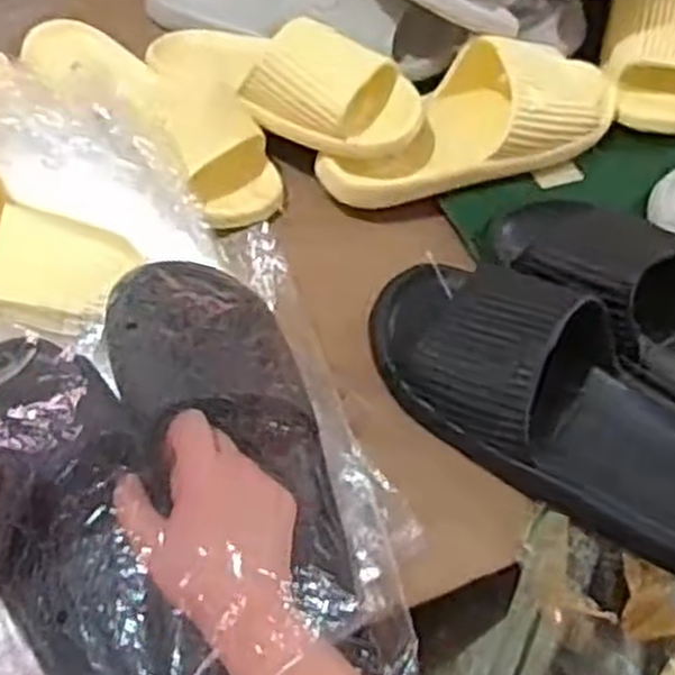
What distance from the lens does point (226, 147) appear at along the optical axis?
2.265ft

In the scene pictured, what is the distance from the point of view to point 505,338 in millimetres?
585

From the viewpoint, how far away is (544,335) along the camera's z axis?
579 mm

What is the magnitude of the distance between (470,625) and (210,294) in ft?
0.923

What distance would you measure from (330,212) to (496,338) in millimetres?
196

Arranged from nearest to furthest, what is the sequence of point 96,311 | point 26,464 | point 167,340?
point 26,464 < point 167,340 < point 96,311

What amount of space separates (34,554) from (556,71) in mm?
554

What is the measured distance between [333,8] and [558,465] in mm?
429

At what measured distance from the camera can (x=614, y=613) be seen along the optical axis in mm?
547

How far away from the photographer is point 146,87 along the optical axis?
670 millimetres

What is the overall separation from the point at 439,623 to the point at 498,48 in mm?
435

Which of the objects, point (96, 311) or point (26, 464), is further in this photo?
point (96, 311)

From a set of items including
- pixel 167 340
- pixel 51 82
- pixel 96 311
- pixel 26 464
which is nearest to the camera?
pixel 26 464

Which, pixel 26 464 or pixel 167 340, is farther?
pixel 167 340

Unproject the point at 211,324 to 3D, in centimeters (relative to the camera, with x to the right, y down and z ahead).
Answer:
(-7.7, -0.8, 54.8)

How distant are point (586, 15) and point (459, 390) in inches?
17.35

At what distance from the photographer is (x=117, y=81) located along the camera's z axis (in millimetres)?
671

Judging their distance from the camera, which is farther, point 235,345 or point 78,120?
point 78,120

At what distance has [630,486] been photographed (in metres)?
0.567

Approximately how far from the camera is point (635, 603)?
0.562 m

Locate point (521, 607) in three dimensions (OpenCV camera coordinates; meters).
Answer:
(0.113, 0.168, 0.566)

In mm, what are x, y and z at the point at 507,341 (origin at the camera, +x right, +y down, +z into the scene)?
(104, 4, 584)

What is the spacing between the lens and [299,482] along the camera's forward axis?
1.717 feet
